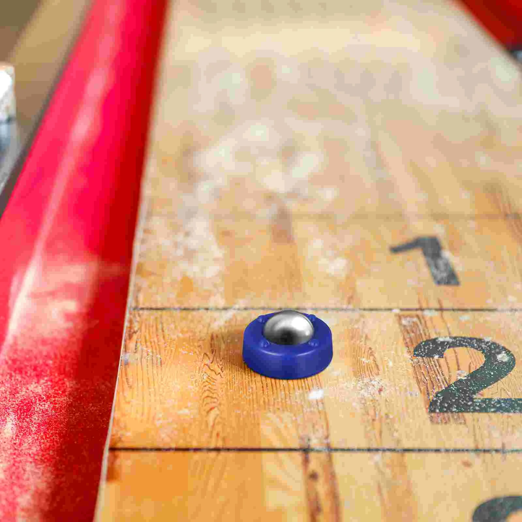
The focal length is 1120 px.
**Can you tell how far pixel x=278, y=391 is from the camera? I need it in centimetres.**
It's about 72.3 cm away.

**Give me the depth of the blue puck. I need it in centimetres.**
Roughly 72.8 cm.

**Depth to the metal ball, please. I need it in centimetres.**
Approximately 72.5 cm.

